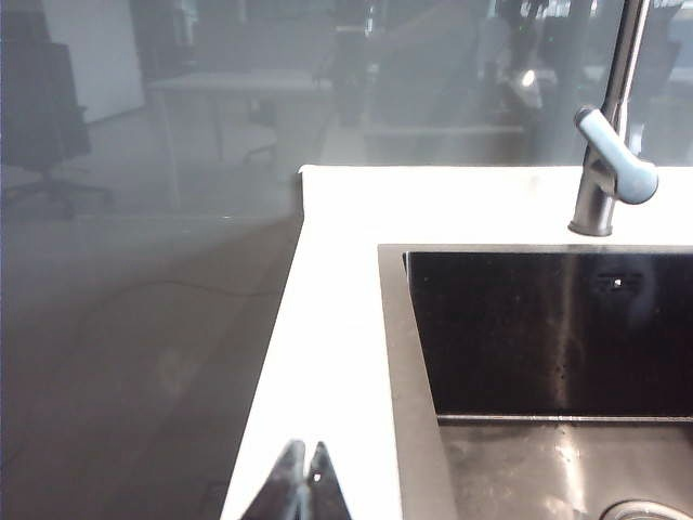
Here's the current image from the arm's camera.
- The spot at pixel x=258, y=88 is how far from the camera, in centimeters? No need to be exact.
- Approximately 58 cm.
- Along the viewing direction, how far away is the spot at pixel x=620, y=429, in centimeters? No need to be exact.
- Around 55 cm.
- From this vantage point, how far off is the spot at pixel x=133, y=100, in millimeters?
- The spot at pixel x=133, y=100 sits about 578 mm away.
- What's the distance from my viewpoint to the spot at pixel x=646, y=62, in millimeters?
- Its depth is about 574 mm.
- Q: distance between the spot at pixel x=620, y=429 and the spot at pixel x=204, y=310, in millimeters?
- About 536 mm.
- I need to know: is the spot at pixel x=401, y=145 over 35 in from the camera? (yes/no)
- no
